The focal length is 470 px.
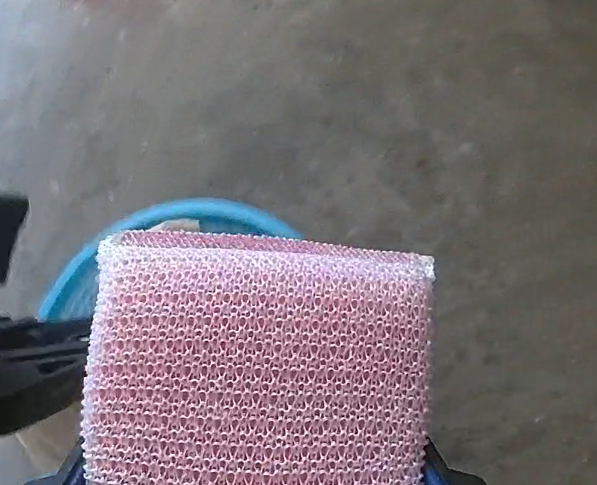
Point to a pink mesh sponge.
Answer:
[256,456]

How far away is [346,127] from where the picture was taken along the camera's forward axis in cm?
61.7

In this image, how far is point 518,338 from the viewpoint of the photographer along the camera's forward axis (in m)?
0.470

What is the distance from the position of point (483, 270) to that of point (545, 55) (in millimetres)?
407

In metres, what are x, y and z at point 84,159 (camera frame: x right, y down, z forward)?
(-0.333, -0.142, 0.674)

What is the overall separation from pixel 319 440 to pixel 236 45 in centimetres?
73.2

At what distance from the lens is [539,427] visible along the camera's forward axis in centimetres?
42.7

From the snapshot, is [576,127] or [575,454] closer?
[575,454]

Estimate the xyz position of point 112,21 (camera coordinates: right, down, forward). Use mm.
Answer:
(-364, -474, 829)

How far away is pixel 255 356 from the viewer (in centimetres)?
10.9

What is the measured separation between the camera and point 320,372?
4.27 inches

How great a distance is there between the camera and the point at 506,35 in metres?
0.658

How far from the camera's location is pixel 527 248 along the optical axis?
511 mm

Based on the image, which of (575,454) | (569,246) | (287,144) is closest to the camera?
(575,454)

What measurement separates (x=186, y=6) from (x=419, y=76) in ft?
1.530

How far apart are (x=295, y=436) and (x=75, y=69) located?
0.893 metres

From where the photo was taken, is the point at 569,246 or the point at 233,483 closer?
the point at 233,483

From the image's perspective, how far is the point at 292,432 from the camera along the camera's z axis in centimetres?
10.3
